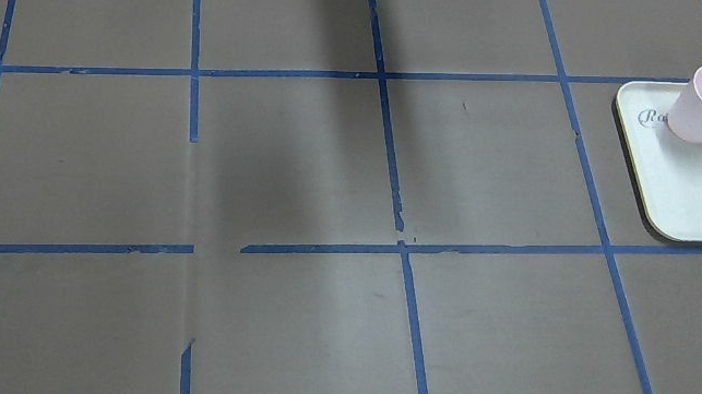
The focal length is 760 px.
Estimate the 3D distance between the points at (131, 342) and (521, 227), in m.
0.461
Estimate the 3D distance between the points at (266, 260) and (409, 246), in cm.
16.5
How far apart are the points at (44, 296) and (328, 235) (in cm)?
32.1
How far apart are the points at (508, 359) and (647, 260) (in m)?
0.213
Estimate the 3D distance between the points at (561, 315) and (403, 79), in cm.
34.3
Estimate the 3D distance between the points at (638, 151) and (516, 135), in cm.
14.8
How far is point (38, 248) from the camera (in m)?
0.843
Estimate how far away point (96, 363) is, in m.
0.786
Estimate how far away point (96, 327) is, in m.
0.802
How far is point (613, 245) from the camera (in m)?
0.876
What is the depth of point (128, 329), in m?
0.801
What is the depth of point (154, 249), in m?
0.852
